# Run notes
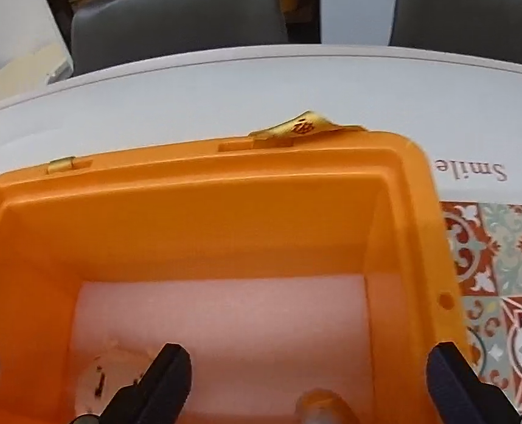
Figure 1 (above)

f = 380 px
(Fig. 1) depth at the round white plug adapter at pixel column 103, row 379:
22.9 cm
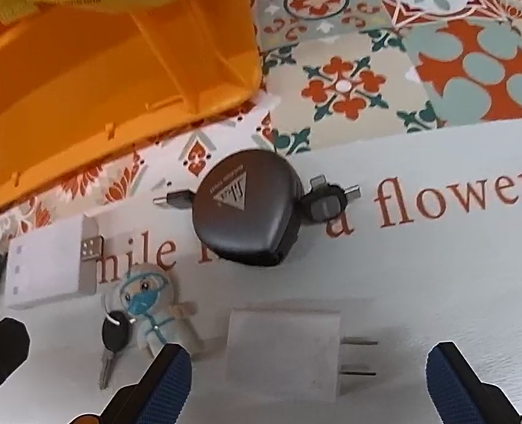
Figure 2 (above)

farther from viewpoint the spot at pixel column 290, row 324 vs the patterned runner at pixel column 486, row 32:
the patterned runner at pixel column 486, row 32
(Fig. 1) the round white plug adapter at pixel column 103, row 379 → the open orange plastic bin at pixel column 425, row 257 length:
22.3 cm
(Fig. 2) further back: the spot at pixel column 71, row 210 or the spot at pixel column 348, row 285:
the spot at pixel column 71, row 210
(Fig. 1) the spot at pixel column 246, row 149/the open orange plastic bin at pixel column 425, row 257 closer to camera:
the open orange plastic bin at pixel column 425, row 257
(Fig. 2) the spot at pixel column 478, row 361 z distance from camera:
13.4 cm
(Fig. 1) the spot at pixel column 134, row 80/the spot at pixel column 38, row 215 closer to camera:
the spot at pixel column 38, row 215
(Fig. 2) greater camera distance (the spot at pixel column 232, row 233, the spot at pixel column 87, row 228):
the spot at pixel column 87, row 228
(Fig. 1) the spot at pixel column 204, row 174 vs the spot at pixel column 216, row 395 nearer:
the spot at pixel column 204, row 174
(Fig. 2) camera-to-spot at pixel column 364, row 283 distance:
16.3 cm
